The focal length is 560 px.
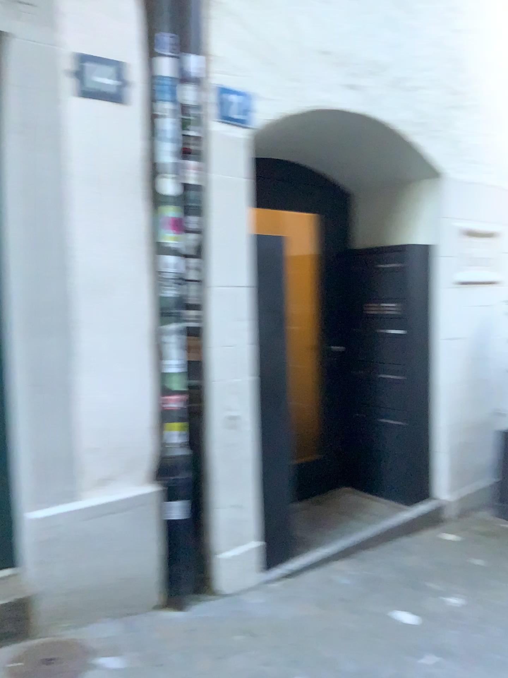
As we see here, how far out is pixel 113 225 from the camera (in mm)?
2250

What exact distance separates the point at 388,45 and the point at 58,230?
81.3 inches

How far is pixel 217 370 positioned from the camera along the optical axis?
2.58 m

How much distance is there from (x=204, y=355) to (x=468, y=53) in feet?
8.51

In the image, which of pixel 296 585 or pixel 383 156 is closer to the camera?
pixel 296 585

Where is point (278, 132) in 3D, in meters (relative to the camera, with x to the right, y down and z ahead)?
(0.14, -1.13, 3.20)

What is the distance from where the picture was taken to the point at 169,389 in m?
2.55

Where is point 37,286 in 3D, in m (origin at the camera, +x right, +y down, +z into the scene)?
(-0.84, -0.18, 2.19)

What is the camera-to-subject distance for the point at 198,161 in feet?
8.51

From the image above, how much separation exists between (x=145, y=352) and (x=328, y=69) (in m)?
1.71

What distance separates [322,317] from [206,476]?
170cm

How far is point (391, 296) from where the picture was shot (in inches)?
153

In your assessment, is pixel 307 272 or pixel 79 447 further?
pixel 307 272

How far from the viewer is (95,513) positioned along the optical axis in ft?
7.46

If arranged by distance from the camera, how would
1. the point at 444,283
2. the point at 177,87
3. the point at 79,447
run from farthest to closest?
the point at 444,283
the point at 177,87
the point at 79,447

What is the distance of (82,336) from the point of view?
2.21m

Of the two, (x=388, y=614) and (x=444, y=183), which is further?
(x=444, y=183)

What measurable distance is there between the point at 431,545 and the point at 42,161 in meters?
2.93

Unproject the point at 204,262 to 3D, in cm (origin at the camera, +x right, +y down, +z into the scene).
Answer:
(-22, -31, 256)

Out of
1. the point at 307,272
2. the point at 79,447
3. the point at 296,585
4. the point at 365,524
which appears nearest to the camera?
the point at 79,447

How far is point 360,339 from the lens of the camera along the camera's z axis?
3.70m

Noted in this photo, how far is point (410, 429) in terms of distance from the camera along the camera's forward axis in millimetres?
3898

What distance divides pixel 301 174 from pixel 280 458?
1810mm
